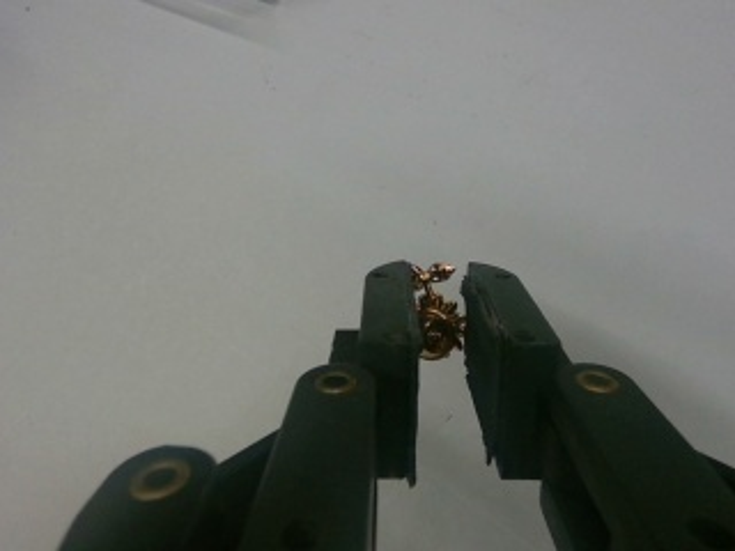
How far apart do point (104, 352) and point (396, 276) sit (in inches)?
5.09

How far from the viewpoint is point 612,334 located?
14.2 centimetres

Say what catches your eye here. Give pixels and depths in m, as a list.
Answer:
- gold trinket (437, 320): 0.096 m

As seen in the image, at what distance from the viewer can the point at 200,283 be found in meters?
0.182

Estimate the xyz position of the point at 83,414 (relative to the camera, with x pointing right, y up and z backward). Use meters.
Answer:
(-0.094, -0.046, -0.170)

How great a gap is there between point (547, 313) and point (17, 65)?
0.296m

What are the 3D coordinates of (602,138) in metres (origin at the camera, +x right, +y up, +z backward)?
(0.083, 0.048, -0.171)

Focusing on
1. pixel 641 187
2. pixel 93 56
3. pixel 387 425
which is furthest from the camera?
pixel 93 56

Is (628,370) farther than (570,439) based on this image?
Yes

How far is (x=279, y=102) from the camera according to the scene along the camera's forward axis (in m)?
0.216

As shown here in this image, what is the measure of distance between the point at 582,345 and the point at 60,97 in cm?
26.2

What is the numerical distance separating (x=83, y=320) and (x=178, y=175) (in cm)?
6.7

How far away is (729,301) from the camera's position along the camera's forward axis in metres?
0.138

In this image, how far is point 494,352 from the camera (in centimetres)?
7.7

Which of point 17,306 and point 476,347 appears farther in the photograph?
point 17,306

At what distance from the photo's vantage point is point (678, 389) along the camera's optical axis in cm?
13.1

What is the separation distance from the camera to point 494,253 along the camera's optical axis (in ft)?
0.529

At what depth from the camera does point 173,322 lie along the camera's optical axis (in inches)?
6.99
